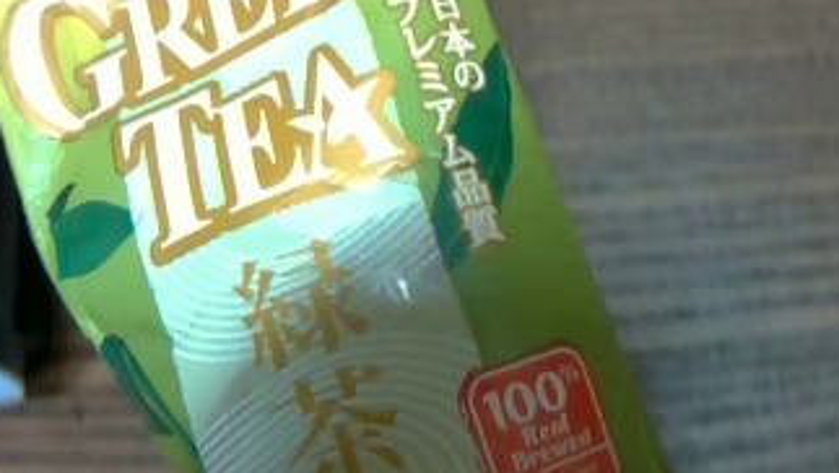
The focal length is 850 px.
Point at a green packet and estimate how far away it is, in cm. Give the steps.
Pixel: (300, 219)
Endpoints: (145, 418), (579, 251)
Apparent size = sqrt((579 - 145)^2 + (418 - 251)^2) = 465 px
True size ≈ 4.6 cm
Distance from the camera = focal length * true size / apparent size = 850 * 4.6 / 465 = 8.4 cm
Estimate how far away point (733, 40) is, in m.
0.128
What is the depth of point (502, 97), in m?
0.087
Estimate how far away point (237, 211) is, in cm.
8.3
